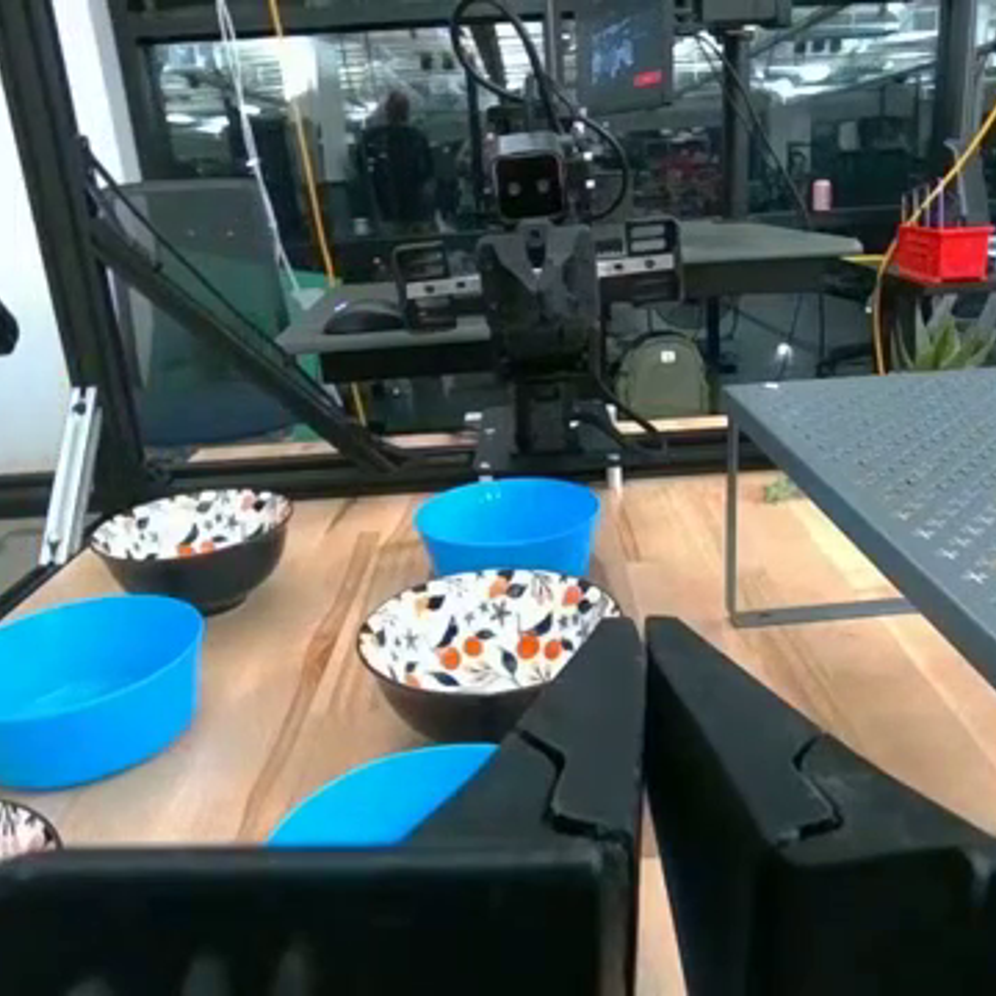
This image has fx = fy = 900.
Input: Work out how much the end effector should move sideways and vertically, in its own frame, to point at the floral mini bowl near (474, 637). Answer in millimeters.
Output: 56 mm left, 170 mm down
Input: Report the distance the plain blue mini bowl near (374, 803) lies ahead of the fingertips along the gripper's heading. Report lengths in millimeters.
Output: 166 mm
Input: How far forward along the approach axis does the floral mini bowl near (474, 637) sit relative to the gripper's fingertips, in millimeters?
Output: 310 mm
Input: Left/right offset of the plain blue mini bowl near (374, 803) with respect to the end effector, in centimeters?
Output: 7.8 cm left
